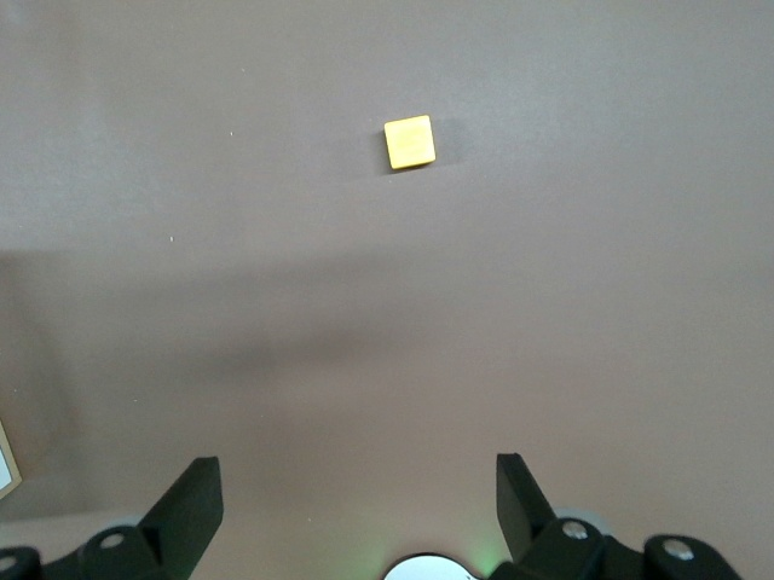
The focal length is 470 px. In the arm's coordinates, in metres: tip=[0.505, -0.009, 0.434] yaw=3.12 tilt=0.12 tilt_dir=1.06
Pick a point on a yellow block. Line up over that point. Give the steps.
Yellow block: at (409, 135)
Where the gripper would land: (397, 262)
Error right in the picture ≈ 0.016 m
Error up in the picture ≈ 0.149 m
Picture right, in the arm's axes = (cos(yaw), sin(yaw)) = (cos(3.12), sin(3.12)) = (-1.000, 0.022)
Picture up, in the arm's axes = (-sin(yaw), cos(yaw)) = (-0.022, -1.000)
Move = error right · picture right + error up · picture up = 0.016 · (-1.000, 0.022) + 0.149 · (-0.022, -1.000) = (-0.019, -0.149) m
Target = tip + move = (0.505, -0.009) + (-0.019, -0.149) = (0.486, -0.158) m
Distance to move = √((-0.019)² + (-0.149)²) = 0.150 m
Already lined up (within 0.02 m)? 0.150 ≥ 0.02, so no
